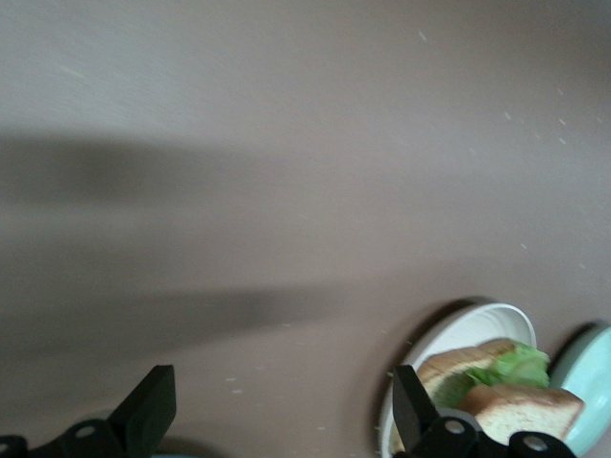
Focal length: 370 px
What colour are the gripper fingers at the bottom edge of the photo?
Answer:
The gripper fingers are black.
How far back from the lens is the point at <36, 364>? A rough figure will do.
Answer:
19 cm
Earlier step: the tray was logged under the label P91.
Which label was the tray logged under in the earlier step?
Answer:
Label P91
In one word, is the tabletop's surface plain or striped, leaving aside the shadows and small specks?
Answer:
Plain
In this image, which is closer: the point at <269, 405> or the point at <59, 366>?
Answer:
the point at <59, 366>
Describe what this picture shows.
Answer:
A black gripper is over a greyish-brown surface with small pale specks, with bread and green lettuce near a white dish and a pale blue-green dish at the lower right.
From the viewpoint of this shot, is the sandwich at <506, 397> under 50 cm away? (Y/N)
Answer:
Y
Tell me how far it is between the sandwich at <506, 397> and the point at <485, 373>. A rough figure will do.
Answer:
4 cm
